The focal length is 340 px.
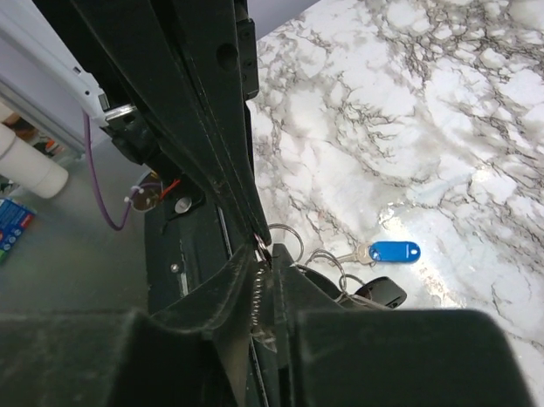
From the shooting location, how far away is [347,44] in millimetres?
564

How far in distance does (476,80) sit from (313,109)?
21.4cm

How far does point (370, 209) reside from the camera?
380 mm

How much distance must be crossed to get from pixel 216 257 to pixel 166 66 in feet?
1.148

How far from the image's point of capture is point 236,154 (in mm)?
135

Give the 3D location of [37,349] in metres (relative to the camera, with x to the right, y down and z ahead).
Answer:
(-0.022, 0.014, 0.032)

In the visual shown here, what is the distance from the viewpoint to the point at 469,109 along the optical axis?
1.284 feet

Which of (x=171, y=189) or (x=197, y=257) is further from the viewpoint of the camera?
(x=171, y=189)

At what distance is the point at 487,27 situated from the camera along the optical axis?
1.463 feet

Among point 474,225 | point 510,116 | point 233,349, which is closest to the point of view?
point 233,349

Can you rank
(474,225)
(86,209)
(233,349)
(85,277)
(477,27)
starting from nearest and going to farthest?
(233,349) → (474,225) → (477,27) → (85,277) → (86,209)

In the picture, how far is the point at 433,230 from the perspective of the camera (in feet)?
1.102

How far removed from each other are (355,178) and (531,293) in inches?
8.12

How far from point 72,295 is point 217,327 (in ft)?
1.868

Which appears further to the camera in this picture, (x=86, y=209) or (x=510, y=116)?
(x=86, y=209)

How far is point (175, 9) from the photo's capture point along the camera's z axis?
107mm

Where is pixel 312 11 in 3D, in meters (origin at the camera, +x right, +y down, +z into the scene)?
(0.079, -0.379, 0.673)

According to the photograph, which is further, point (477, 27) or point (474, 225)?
point (477, 27)

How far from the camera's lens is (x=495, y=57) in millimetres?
415

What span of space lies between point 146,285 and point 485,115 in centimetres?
47.2

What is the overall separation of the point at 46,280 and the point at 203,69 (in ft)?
2.015

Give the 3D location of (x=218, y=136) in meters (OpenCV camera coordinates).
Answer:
(-0.020, -0.026, 0.131)

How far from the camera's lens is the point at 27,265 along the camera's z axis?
0.637 meters
